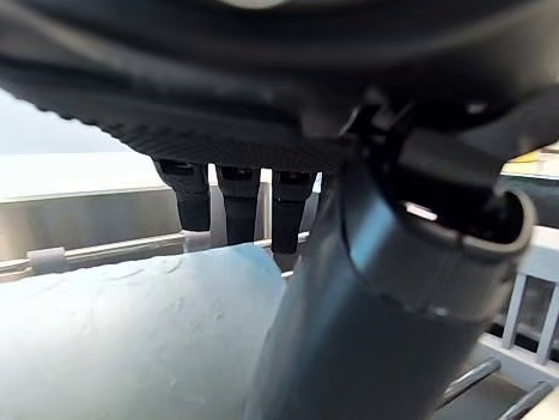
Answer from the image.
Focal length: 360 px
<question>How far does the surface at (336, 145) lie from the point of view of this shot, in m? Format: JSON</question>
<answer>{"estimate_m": 0.065}</answer>
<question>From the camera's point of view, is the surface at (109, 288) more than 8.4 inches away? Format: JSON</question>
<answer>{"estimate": false}</answer>
